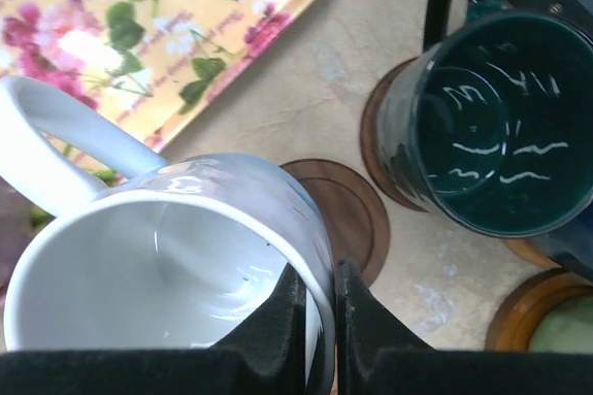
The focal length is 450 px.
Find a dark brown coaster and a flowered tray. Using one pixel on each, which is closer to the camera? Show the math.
Dark brown coaster: at (351, 214), depth ≈ 25.7 cm
Flowered tray: at (87, 29), depth ≈ 22.4 cm
Comparison: 22.4 < 25.7
Closer: flowered tray
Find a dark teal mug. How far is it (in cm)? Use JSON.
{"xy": [500, 121], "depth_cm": 24.8}
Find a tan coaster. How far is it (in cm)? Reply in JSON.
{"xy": [520, 311], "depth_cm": 27.7}
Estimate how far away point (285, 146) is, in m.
0.252
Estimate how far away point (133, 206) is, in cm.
15.1
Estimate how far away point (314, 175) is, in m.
0.250
